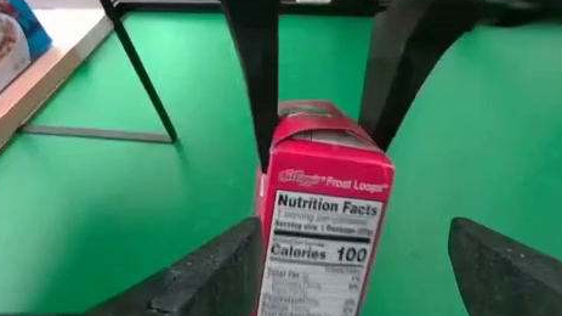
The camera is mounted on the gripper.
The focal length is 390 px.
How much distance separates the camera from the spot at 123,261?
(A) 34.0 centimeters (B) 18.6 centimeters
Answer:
A
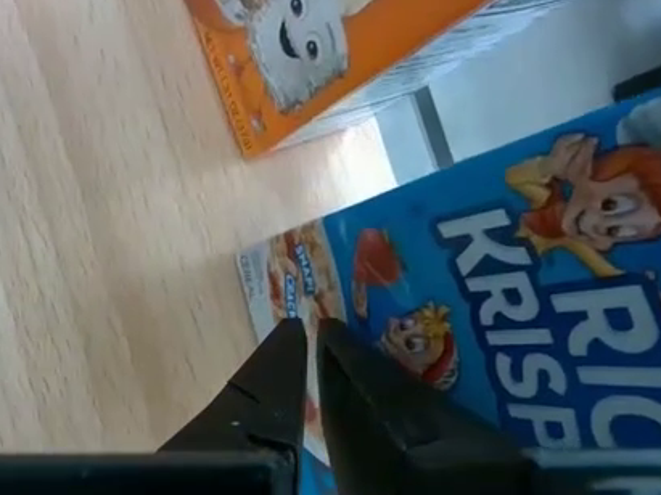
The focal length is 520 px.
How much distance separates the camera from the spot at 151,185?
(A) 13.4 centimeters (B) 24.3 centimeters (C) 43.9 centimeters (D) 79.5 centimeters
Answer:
A
